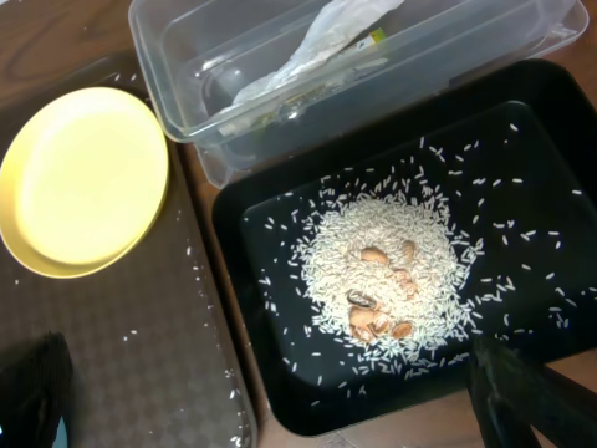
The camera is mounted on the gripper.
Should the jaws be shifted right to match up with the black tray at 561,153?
Yes
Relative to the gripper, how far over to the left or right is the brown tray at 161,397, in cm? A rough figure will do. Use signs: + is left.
8
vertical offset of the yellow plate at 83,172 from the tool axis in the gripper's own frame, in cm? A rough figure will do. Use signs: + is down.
5
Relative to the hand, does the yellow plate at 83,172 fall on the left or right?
left
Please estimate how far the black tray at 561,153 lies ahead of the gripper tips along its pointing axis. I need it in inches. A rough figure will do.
9
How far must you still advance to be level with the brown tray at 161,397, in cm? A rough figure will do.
17
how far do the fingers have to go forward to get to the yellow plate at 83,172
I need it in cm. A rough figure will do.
30
